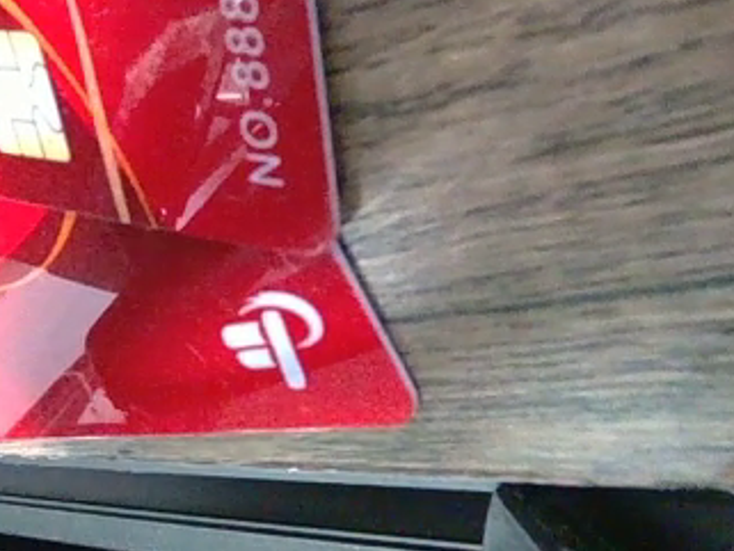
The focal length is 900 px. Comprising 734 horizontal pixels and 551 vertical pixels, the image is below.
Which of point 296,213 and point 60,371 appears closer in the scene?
point 296,213

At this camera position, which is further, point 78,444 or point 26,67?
point 78,444

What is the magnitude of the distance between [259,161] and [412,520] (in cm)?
6.0

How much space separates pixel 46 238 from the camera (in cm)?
7.7

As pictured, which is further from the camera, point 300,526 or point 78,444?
point 300,526

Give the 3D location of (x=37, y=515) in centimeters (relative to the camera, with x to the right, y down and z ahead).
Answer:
(-5.5, 4.1, 14.6)

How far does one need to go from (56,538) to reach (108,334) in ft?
0.264

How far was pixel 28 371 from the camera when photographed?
0.302 ft

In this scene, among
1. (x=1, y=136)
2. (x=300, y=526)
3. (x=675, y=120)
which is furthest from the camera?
(x=300, y=526)

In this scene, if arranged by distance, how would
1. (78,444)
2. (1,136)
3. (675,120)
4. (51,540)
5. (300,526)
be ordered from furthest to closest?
(51,540) > (300,526) > (78,444) > (1,136) > (675,120)

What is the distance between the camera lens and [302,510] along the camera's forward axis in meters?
0.116

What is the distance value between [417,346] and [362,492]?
1.86 inches

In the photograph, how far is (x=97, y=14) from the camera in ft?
0.193

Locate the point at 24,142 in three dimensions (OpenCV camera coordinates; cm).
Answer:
(-2.8, -1.1, 7.0)

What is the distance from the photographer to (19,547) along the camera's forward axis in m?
0.161

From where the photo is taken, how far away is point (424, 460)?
7.3 cm

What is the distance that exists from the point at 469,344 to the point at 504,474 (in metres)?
0.012

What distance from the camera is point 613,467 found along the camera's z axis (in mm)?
65

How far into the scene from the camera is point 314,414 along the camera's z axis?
2.95 inches

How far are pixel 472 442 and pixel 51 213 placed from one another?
0.129 feet

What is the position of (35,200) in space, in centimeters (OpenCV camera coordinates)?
(-2.9, -0.6, 7.4)

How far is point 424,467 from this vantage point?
0.241 feet
